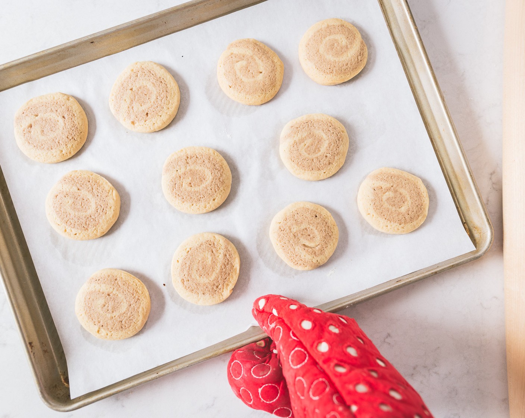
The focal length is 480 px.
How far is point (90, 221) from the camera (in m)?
0.459
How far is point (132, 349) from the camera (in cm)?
45.7
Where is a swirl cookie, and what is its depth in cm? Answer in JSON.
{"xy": [113, 304], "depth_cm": 45.7}
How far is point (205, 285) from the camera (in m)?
0.460
